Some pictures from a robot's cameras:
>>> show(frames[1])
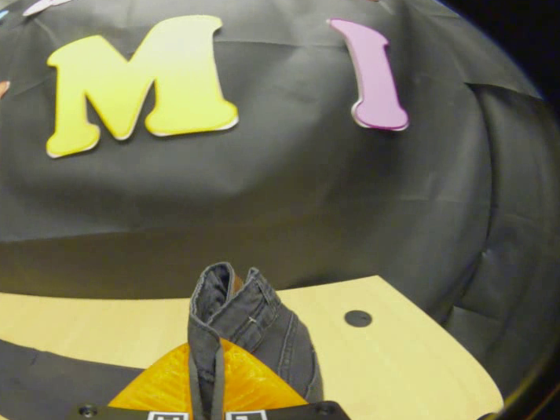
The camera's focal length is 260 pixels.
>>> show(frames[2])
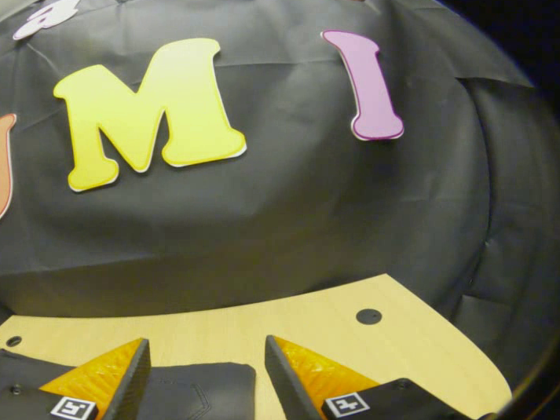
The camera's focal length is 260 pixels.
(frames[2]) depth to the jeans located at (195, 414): 0.202 metres
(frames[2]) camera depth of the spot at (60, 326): 0.394 metres
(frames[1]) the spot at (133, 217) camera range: 0.495 metres
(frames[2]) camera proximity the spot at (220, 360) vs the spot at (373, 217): the spot at (220, 360)
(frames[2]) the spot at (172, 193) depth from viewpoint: 0.454 metres
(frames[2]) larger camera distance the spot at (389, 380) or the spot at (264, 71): the spot at (264, 71)
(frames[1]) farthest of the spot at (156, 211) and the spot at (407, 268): the spot at (407, 268)
